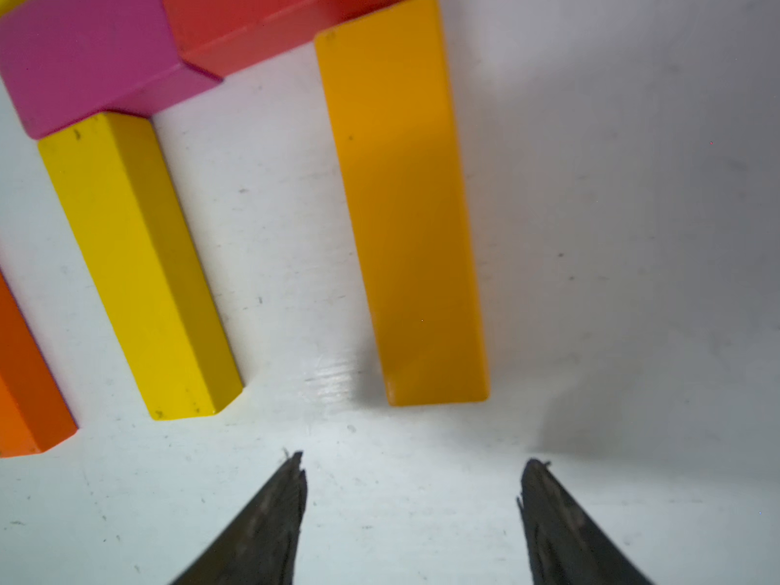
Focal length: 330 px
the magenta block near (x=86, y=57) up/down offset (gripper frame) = up 101 mm
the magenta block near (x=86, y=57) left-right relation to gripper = left
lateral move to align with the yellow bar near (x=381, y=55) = left 10 mm
